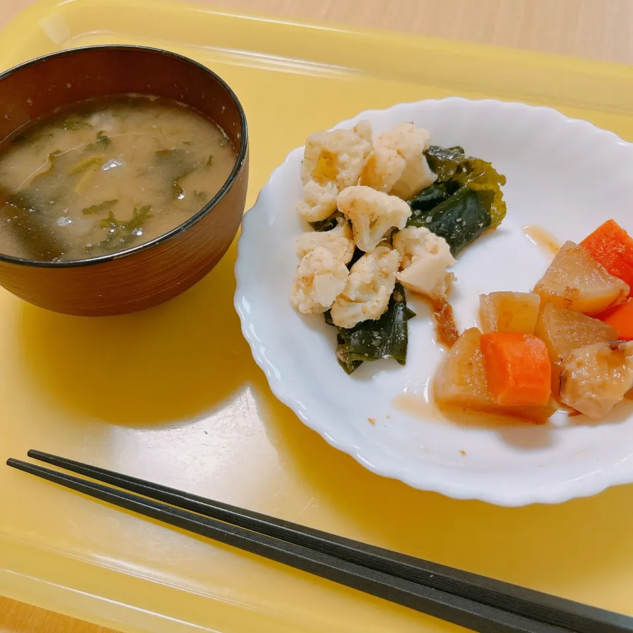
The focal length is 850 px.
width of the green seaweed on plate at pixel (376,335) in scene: 3.7 cm
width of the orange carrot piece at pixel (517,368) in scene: 2.5 cm
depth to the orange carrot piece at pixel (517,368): 32.1 cm
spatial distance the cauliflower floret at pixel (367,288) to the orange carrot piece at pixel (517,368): 6.9 cm
